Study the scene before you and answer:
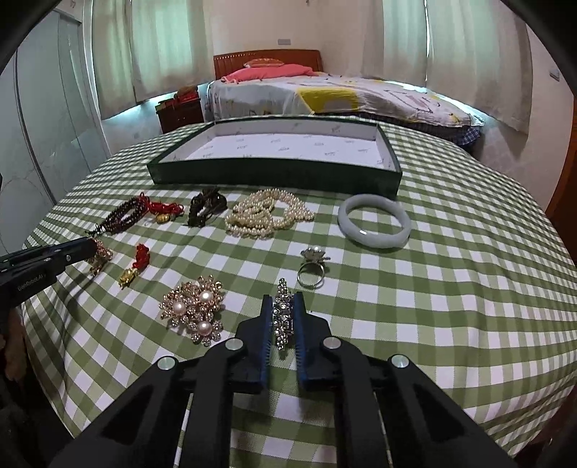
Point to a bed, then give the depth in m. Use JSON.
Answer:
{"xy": [325, 94], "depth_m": 0.557}

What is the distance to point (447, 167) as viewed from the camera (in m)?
0.286

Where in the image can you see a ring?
(312, 266)

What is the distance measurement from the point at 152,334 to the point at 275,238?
124 mm

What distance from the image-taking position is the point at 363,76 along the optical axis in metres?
1.631

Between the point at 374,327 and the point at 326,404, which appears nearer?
the point at 326,404

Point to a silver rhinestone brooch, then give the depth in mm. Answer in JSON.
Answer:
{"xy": [283, 317], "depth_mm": 120}

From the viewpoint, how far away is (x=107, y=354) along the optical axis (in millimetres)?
111

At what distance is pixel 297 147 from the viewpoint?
1.073ft

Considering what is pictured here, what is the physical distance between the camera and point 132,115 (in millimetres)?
1741

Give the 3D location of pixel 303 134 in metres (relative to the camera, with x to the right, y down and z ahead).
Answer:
(0.041, -0.212, 0.376)

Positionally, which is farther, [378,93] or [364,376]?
[378,93]

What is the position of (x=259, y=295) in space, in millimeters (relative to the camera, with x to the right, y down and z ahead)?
(-15, 33, 148)

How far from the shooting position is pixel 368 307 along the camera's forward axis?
0.133 m

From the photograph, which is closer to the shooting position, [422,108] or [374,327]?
[374,327]

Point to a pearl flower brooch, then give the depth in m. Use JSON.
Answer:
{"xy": [195, 310], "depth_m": 0.129}

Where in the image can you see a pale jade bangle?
(375, 223)

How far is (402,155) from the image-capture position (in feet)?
1.009

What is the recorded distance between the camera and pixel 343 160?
0.284 meters

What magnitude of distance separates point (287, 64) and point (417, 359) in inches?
102.42

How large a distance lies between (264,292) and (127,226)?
19.3 centimetres

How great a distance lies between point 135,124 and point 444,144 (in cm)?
278.7
